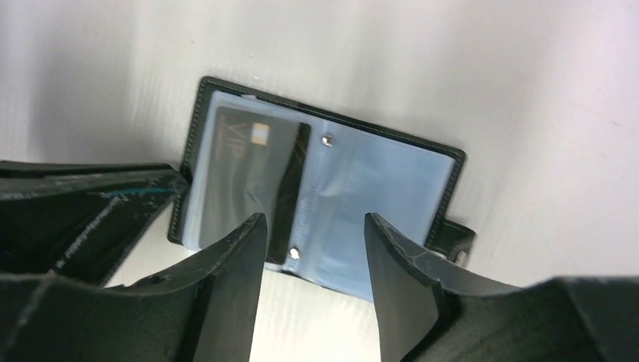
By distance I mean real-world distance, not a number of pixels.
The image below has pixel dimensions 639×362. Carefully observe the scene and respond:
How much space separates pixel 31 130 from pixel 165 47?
0.331 feet

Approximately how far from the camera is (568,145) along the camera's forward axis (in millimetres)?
183

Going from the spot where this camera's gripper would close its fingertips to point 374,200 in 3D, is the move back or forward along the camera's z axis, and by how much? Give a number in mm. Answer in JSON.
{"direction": "forward", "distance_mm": 45}

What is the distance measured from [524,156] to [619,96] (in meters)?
0.06

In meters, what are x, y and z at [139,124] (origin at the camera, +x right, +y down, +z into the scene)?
(-0.107, -0.035, 0.195)

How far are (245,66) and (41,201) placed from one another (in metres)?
0.12

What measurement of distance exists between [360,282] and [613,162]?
0.527ft

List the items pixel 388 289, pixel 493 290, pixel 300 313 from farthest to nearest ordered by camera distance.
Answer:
1. pixel 300 313
2. pixel 388 289
3. pixel 493 290

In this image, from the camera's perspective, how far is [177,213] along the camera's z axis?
20.1cm

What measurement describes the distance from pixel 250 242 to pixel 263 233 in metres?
0.02

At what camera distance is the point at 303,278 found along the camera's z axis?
208 millimetres

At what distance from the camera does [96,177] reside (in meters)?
0.16

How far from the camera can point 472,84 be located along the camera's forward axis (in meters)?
0.18

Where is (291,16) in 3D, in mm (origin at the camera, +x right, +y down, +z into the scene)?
(-15, -91, 179)

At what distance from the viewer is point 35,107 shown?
19.7 centimetres

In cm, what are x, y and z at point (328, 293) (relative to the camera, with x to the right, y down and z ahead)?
(0.7, 7.1, 20.8)

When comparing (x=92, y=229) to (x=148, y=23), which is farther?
(x=148, y=23)

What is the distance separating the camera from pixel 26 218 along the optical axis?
134 millimetres

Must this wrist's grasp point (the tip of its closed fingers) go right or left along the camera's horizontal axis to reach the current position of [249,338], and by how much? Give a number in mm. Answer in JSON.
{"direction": "left", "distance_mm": 21}

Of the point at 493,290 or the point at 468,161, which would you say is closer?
the point at 493,290

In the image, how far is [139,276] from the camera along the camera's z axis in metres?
0.21

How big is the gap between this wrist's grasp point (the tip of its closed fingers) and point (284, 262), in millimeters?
65

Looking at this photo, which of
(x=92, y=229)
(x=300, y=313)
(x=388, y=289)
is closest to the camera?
(x=388, y=289)

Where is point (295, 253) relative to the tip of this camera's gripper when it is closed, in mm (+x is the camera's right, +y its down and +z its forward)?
(-12, 27, 51)

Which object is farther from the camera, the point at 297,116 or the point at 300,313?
the point at 300,313

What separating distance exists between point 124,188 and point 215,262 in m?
0.10

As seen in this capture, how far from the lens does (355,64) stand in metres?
0.18
